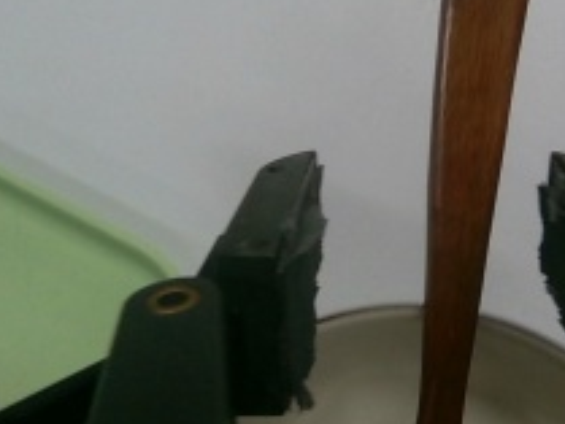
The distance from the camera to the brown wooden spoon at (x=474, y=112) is 8 cm.
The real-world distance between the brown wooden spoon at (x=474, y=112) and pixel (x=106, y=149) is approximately 16 cm.
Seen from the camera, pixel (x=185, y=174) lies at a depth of 21 cm.
